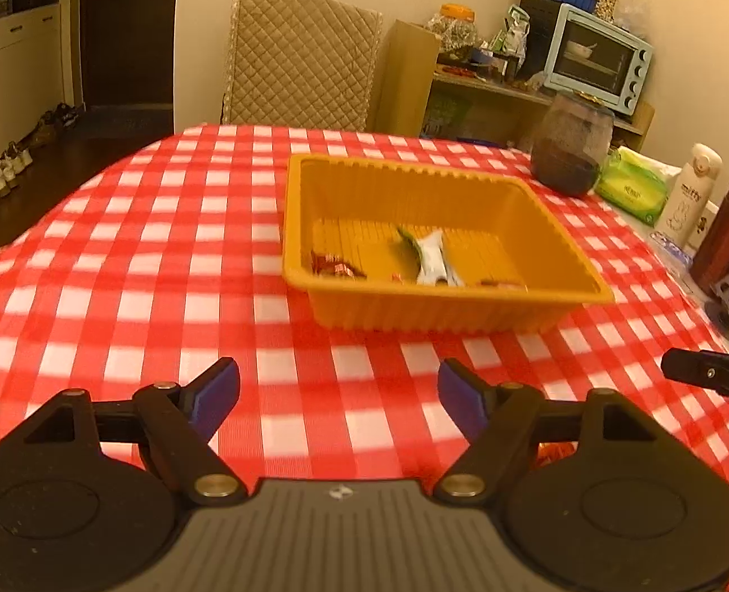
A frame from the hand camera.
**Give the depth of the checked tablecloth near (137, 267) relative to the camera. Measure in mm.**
329mm, roughly.

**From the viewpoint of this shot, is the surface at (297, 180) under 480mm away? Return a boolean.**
True

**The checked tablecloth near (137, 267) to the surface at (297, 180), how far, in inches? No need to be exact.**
Roughly 6in in a straight line.

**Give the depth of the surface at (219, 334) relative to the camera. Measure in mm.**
Looks like 302mm.

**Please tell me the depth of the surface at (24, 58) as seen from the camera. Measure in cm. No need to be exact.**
Approximately 157cm.

